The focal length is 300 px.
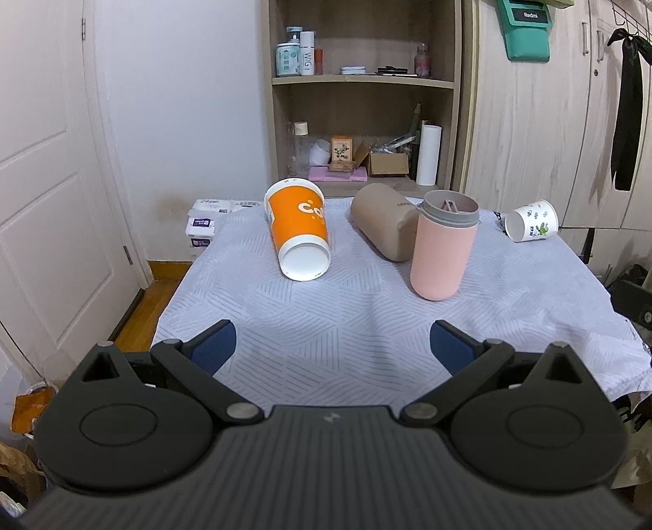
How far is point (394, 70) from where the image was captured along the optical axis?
0.760 metres

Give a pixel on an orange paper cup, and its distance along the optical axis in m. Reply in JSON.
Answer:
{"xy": [298, 228], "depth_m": 0.346}

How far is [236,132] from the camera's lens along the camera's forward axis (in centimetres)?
107.3

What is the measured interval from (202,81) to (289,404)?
3.808ft

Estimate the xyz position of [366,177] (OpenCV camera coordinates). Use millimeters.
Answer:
(109, -222, 876)

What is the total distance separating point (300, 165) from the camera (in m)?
0.929

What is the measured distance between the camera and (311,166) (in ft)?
3.118

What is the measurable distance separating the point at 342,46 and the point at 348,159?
388 mm

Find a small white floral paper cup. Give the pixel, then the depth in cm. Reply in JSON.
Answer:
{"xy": [532, 220], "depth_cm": 40.5}

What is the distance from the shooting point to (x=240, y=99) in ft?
3.292

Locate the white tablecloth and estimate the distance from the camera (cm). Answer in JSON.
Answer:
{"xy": [346, 310], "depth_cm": 31.9}

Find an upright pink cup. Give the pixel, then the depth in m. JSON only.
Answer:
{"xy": [442, 249], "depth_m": 0.286}

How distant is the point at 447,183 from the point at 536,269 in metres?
0.484

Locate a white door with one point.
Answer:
(49, 184)

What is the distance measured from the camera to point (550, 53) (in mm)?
487

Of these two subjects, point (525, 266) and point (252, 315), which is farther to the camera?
point (525, 266)

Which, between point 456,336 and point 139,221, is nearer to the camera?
point 456,336

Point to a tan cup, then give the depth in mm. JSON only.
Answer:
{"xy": [381, 226], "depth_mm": 369}

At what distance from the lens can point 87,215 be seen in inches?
38.64

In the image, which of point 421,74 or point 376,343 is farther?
point 421,74

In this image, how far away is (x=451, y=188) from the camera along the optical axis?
0.792 meters

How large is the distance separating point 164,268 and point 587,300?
5.529 ft

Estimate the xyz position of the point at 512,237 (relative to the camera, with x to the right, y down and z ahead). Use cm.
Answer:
(30.5, -2.5, 44.2)
